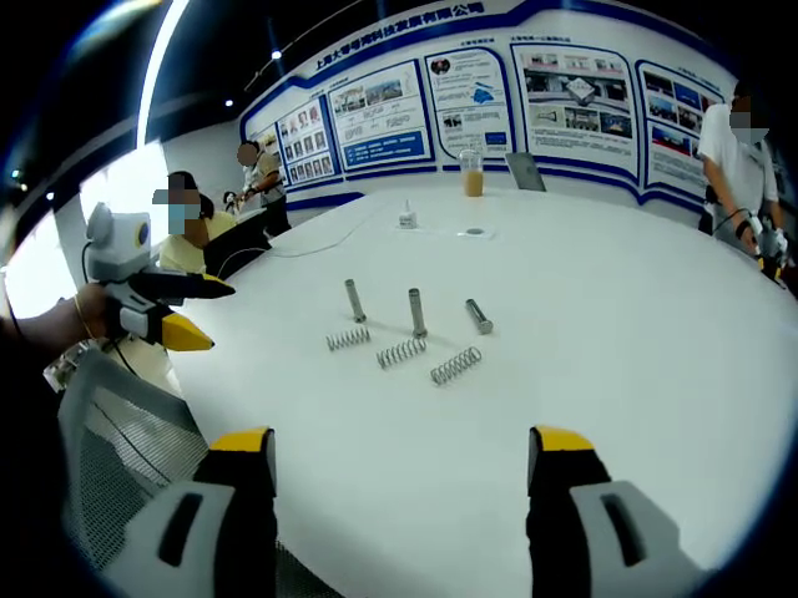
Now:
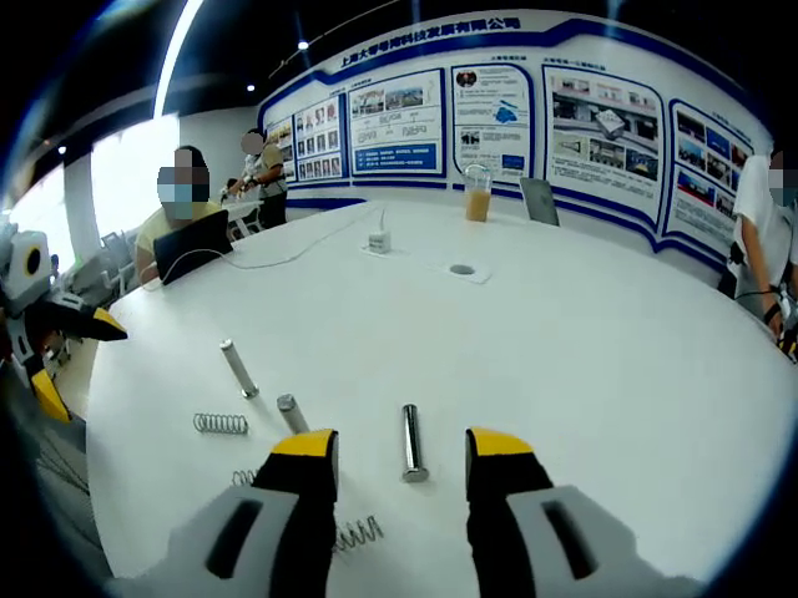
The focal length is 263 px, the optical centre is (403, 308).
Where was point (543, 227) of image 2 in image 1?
[533, 194]
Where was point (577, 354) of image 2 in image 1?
[564, 269]
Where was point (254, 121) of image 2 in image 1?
[237, 134]
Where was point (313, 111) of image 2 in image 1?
[296, 116]
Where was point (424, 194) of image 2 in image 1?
[417, 179]
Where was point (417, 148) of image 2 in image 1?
[403, 137]
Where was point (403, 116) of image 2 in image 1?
[385, 109]
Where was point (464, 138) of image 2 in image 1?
[447, 122]
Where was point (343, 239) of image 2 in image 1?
[372, 224]
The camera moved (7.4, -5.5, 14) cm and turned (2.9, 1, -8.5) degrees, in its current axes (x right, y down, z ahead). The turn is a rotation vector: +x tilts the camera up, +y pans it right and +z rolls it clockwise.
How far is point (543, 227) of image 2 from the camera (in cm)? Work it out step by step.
Match in image 1: (533, 194)
Lens distortion: too large to triangulate
Estimated depth: about 74.3 cm
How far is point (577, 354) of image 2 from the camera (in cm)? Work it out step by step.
Match in image 1: (564, 269)
Lens distortion: too large to triangulate
Estimated depth: about 23.4 cm
